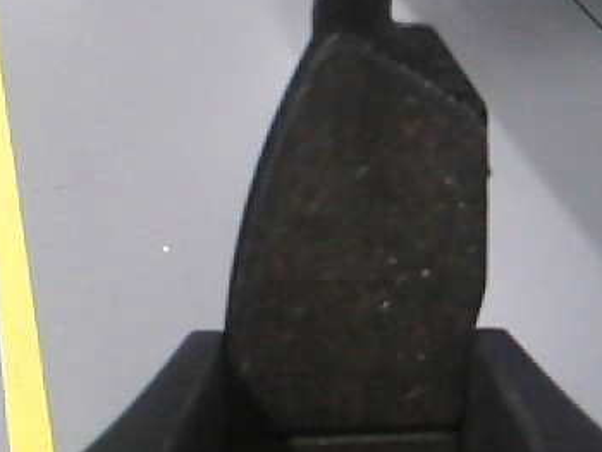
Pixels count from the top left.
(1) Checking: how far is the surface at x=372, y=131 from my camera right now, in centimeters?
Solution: The surface at x=372, y=131 sits about 11.2 cm away.
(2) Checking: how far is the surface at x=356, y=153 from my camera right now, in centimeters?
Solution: The surface at x=356, y=153 sits about 11.3 cm away.
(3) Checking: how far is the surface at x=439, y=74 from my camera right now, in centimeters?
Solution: The surface at x=439, y=74 sits about 10.8 cm away.
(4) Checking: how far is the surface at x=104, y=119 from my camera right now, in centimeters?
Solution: The surface at x=104, y=119 sits about 175.7 cm away.
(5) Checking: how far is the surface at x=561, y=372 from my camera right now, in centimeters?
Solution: The surface at x=561, y=372 sits about 134.7 cm away.
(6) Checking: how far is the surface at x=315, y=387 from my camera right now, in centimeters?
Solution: The surface at x=315, y=387 sits about 12.2 cm away.
